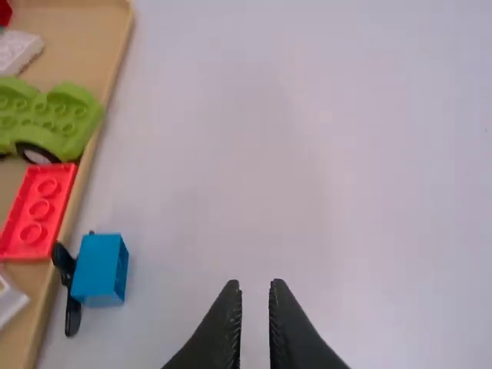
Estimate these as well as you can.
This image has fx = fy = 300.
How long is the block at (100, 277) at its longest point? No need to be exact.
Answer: 39 mm
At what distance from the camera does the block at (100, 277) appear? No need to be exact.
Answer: 149 mm
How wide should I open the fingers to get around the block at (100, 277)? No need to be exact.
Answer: 26 mm
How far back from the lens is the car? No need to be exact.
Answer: 209 mm
